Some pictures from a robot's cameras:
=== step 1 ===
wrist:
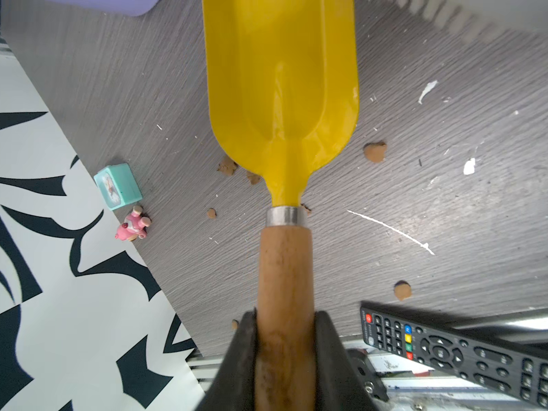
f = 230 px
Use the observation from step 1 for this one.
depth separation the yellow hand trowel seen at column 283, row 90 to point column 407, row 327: 11 cm
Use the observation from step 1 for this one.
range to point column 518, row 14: 12 cm
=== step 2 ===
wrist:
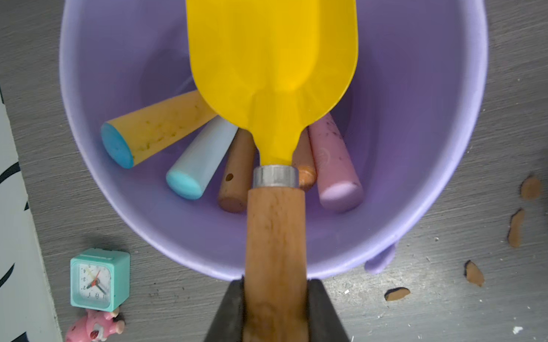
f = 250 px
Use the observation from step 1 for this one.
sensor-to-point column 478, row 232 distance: 17 cm
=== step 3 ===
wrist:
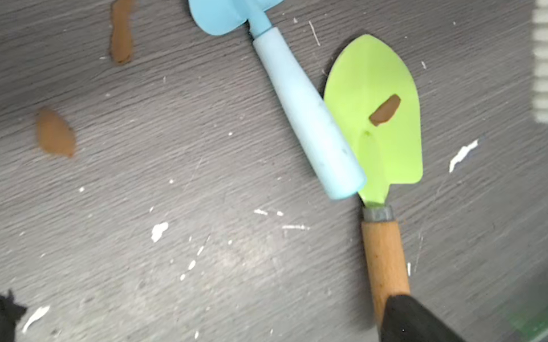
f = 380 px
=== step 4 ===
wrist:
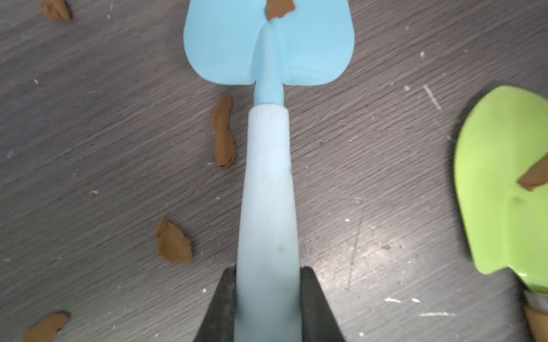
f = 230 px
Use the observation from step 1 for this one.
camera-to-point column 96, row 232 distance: 47 cm
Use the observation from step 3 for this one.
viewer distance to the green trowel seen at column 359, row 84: 26 cm
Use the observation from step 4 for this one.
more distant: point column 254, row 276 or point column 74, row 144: point column 74, row 144
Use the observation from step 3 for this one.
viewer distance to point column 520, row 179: 35 cm
